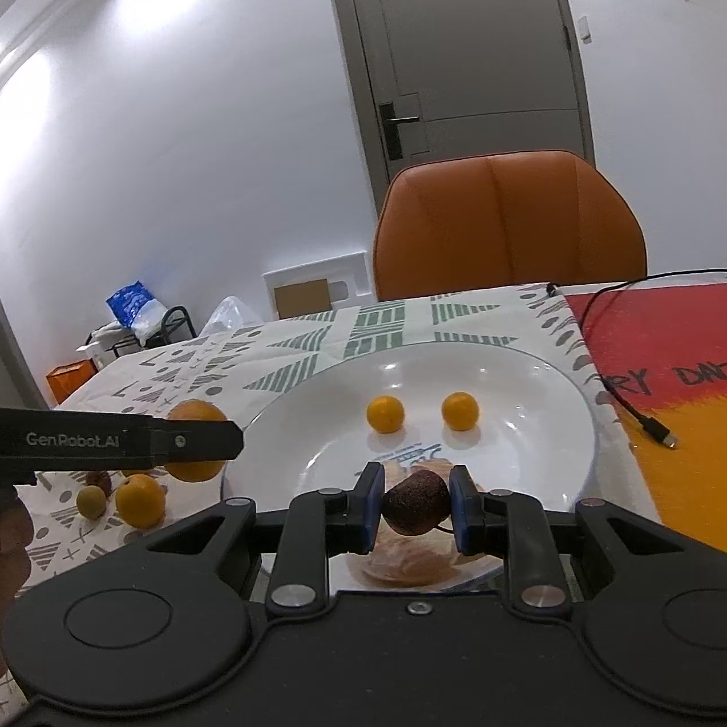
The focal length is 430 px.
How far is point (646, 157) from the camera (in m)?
1.039
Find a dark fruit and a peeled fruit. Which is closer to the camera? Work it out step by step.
Dark fruit: at (415, 503), depth: about 11.7 cm
Peeled fruit: at (414, 560), depth: about 16.4 cm
Compare the depths: 11.7 < 16.4
Answer: dark fruit
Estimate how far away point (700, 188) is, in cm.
80.9
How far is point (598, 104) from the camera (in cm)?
124.3
